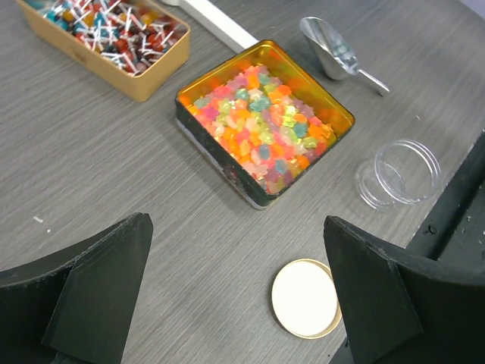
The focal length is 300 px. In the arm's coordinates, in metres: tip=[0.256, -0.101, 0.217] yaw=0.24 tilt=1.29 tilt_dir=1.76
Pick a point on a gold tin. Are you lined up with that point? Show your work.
Gold tin: at (140, 85)
Going straight down, the gripper lands at: (210, 270)
Error right in the picture ≈ -0.095 m
Error up in the picture ≈ 0.212 m
Picture right, in the arm's axes = (cos(yaw), sin(yaw)) = (cos(0.24), sin(0.24)) = (0.971, 0.238)
Picture up, in the arm's axes = (-sin(yaw), cos(yaw)) = (-0.238, 0.971)
Move = error right · picture right + error up · picture up = -0.095 · (0.971, 0.238) + 0.212 · (-0.238, 0.971) = (-0.143, 0.183) m
New position = tip + move = (0.256, -0.101) + (-0.143, 0.183) = (0.113, 0.082) m
Length of the move = √((-0.143)² + 0.183²) = 0.232 m
Lined up (within 0.02 m)? 0.232 ≥ 0.02, so no
